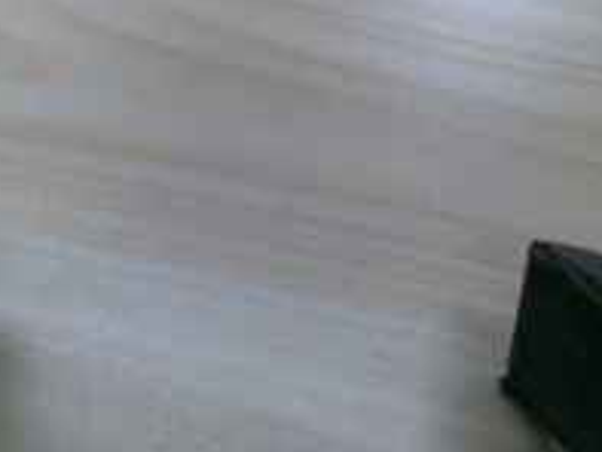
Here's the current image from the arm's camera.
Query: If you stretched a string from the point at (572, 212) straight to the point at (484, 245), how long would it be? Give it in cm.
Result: 1.8
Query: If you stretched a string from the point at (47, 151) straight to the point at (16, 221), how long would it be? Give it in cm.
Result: 1.5
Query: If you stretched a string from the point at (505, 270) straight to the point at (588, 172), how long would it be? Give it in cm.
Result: 2.8
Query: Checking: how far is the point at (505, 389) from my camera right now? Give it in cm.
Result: 10.7
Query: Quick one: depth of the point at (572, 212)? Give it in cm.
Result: 12.5
